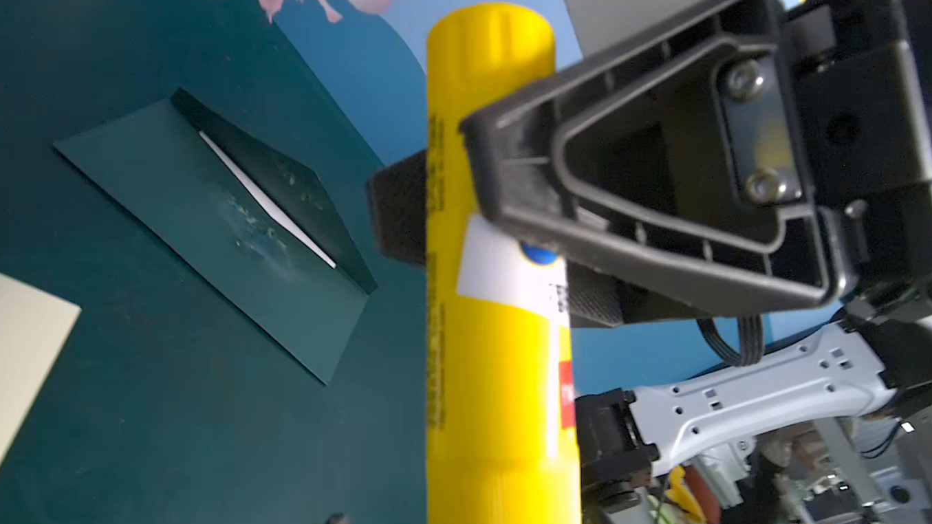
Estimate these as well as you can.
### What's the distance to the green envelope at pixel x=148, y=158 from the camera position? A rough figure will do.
31 cm

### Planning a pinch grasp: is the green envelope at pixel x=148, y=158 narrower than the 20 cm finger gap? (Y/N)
Y

